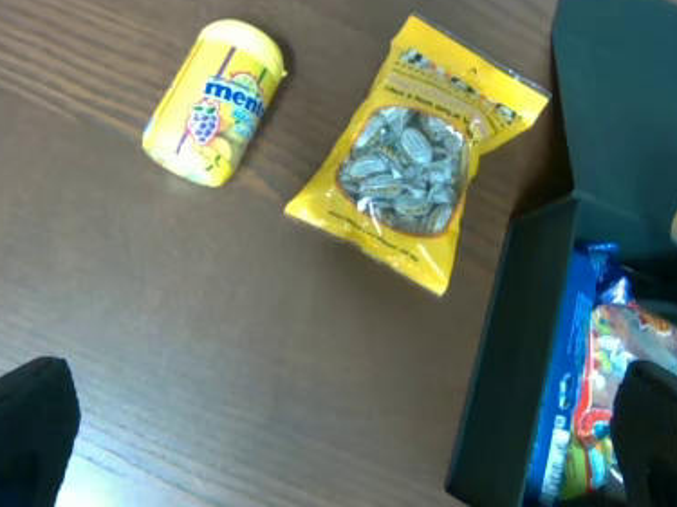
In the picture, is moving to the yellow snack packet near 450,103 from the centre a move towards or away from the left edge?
away from
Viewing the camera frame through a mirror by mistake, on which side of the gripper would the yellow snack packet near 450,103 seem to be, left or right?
left
